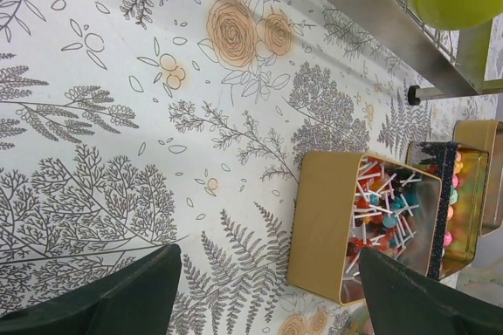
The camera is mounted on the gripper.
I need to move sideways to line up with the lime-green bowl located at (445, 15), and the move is 5.0 inches to the right.
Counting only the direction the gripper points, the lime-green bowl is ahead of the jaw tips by 7.5 inches.
